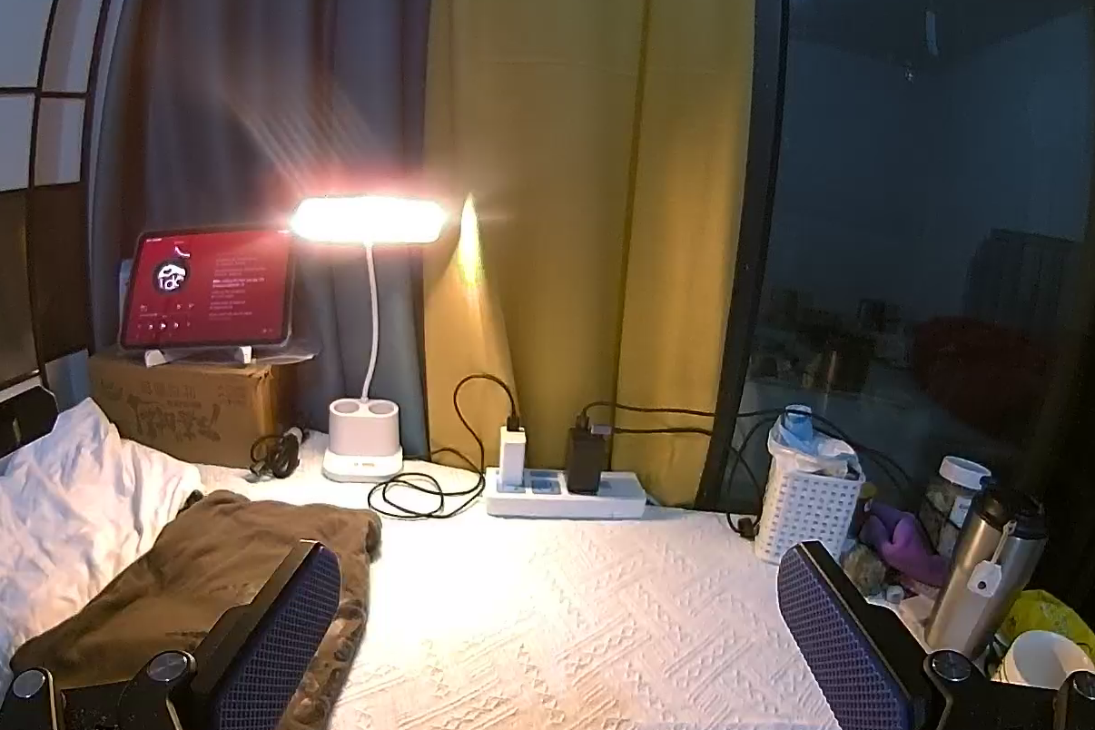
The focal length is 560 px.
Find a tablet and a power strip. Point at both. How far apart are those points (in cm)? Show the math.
Tablet: pixel (203, 289), depth: about 61.1 cm
Power strip: pixel (547, 498), depth: about 63.3 cm
Offset in the image plane: about 51.2 cm
Depth offset = 63.3 - 61.1 = 2.2 cm
Total distance = sqrt(offset in the image plane^2 + depth offset^2) = sqrt(51.2^2 + 2.2^2) = 51.2 cm
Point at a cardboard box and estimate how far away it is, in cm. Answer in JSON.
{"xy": [189, 411], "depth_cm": 59.0}
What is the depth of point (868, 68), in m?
0.520
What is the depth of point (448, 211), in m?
0.563
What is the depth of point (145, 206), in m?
0.649
